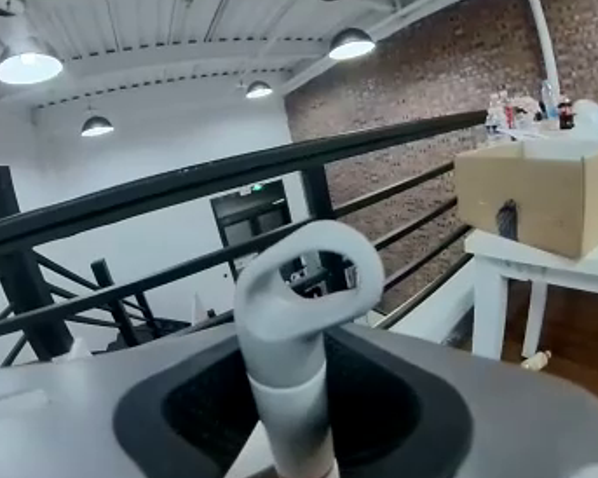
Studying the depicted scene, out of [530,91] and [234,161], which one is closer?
[234,161]

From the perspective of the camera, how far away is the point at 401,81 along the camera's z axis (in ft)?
10.806

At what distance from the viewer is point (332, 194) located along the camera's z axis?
5901 mm

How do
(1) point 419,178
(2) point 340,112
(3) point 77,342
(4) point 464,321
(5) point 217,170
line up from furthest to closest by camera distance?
(2) point 340,112
(3) point 77,342
(4) point 464,321
(1) point 419,178
(5) point 217,170

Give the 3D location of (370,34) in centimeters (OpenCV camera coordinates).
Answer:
(113.4, -314.6, 325.7)

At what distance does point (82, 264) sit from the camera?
4.565 meters

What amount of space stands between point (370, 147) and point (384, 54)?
12.082ft

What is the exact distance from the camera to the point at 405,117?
353.3cm

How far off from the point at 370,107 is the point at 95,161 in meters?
5.362

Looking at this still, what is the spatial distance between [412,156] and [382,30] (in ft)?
6.559

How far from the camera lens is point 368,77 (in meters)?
3.764

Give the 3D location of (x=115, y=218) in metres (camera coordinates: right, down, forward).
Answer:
(-0.408, -0.033, 0.522)

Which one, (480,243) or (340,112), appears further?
(340,112)

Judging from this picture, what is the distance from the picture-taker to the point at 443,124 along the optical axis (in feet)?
3.324

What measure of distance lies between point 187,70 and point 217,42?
1.354 metres

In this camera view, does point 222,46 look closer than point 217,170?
No

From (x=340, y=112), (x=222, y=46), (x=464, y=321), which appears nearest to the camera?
(x=464, y=321)

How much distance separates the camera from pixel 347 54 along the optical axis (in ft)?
8.140

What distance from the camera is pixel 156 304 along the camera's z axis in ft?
18.002

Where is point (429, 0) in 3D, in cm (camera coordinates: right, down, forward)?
(167.6, -291.1, 227.3)

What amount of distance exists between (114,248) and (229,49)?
14.615 ft

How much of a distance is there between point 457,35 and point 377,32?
1.340m

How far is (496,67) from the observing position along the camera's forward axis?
2156 millimetres
